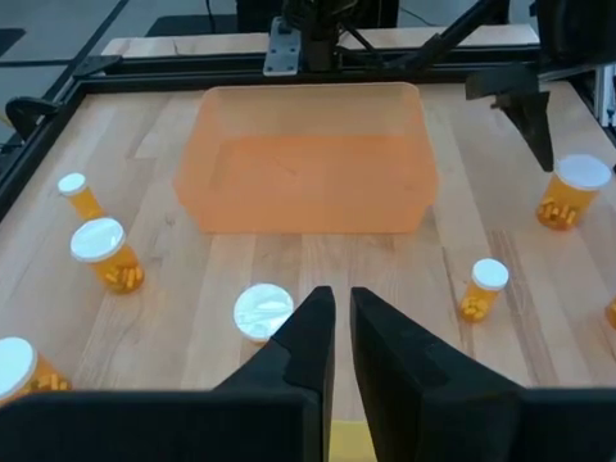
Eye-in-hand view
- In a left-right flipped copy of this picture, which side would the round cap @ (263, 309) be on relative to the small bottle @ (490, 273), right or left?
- right
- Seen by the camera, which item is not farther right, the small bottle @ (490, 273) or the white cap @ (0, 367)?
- the white cap
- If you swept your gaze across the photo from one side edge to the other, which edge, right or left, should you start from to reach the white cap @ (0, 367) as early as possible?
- left
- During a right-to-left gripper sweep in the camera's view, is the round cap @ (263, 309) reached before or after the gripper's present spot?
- after
